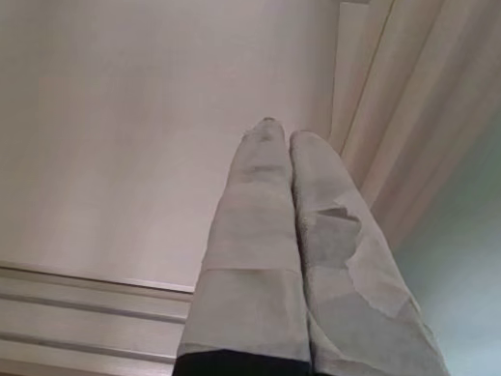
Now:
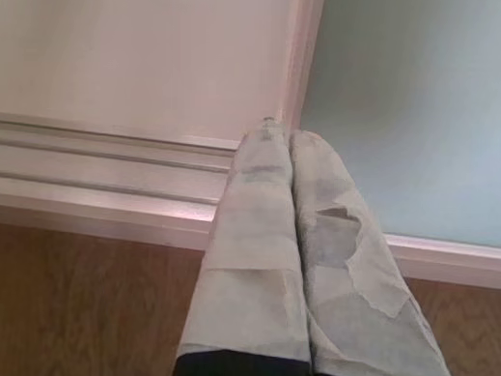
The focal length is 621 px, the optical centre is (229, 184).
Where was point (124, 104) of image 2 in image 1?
[108, 244]
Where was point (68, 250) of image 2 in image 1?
out of view
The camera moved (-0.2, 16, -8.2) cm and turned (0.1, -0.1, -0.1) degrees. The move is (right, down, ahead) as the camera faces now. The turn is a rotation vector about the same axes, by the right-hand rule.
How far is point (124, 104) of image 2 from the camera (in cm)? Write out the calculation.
In image 1: (108, 244)
Lens distortion: small
Without the rotation = (108, 244) rotated by (-0.1, 0.1, 0.1) degrees = (109, 245)
Disparity in y = 245 - 104 = 141 px
Pixels from centre = 245 - 184 = 61 px
Depth = (focal length · move down - pixels from centre · move ahead) / disparity = (621 · 16 - 61 · (-8.2)) / 141 = (9936 - (-500.2)) / 141 = 10436.2 / 141 = 74.0 cm
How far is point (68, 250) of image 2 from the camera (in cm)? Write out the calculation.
In image 1: out of view, so can't triangulate
Depth ≈ 73.6 cm
